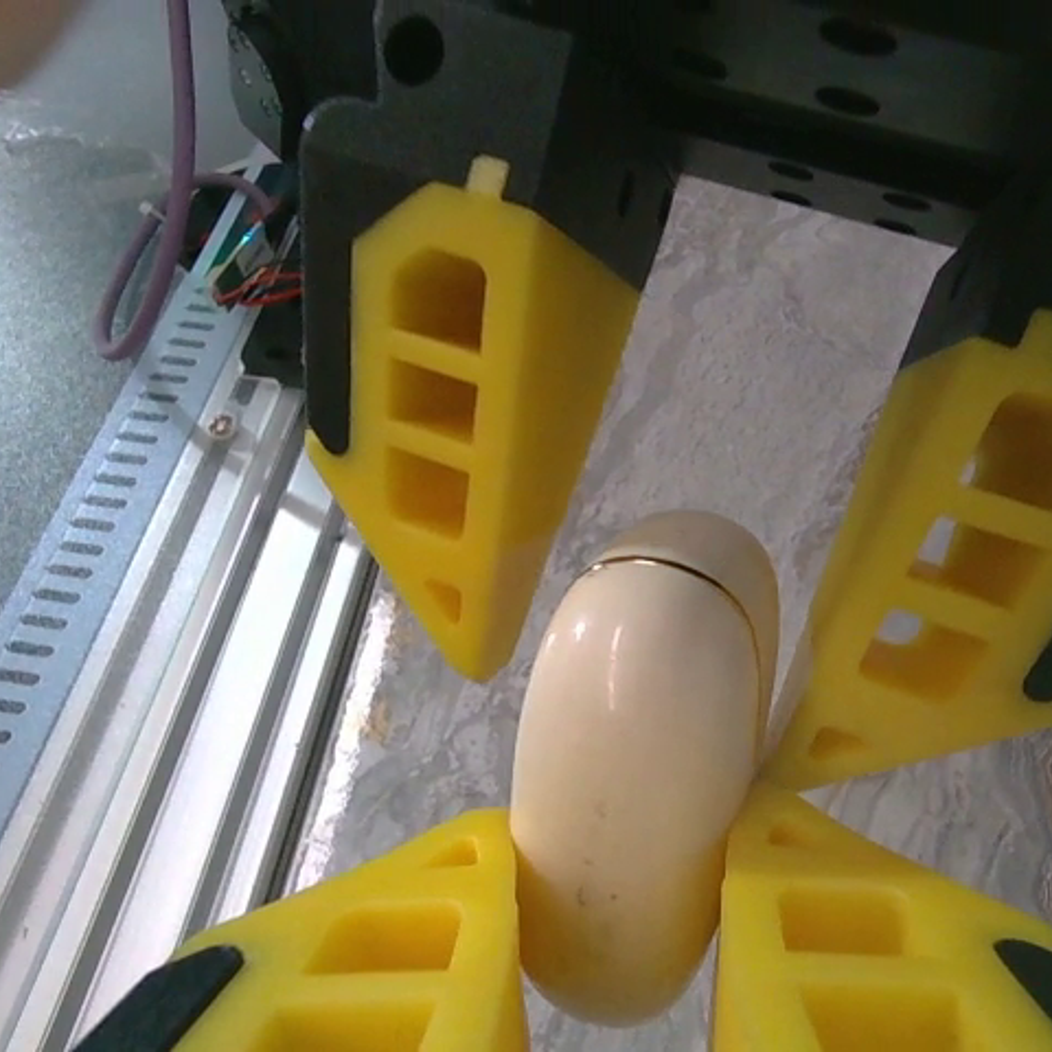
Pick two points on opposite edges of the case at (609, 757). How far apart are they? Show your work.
Real span ≈ 2.3 cm
Edge pixels: (517, 737), (748, 789)
Apparent span = √((748 - 517)² + (789 - 737)²) = 237 px
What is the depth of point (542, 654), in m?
0.082
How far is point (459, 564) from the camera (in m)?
0.101
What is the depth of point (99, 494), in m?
0.353
